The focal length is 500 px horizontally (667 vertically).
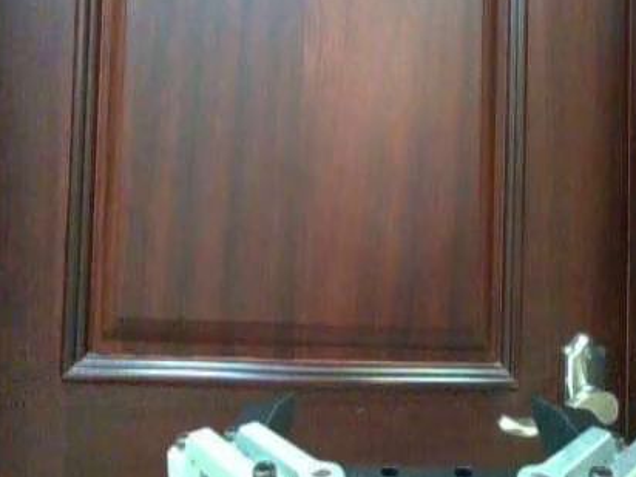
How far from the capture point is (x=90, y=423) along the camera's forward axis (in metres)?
0.49

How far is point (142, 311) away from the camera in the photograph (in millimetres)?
492

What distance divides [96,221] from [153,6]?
0.16 metres

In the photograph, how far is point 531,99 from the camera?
0.47 meters

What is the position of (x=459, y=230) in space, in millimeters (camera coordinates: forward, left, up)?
(473, -138, 6)

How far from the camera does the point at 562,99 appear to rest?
0.47 m

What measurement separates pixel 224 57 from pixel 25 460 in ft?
1.08

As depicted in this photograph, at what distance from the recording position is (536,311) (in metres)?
0.46

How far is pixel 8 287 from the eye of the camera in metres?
0.50

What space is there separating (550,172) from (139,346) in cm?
41.2

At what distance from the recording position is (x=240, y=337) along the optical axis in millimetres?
484

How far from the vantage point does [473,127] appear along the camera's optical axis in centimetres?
47.7

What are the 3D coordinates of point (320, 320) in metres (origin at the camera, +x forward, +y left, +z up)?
(0.480, -0.004, -0.058)

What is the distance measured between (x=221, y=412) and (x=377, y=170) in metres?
0.22

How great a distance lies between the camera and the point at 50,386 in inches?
19.36

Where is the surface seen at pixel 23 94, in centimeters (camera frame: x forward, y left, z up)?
(50.4, 26.7, 9.9)

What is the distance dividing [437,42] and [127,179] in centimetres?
31.2

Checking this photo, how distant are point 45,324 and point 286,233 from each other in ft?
0.74
